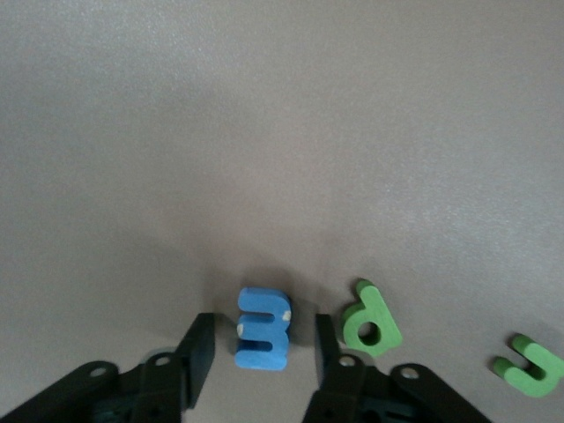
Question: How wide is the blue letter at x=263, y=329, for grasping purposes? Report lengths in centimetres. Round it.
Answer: 2

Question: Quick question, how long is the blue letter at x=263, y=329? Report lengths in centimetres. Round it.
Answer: 4

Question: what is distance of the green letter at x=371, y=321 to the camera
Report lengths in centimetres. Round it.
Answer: 15

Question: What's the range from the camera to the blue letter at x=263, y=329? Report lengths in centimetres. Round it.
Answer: 15

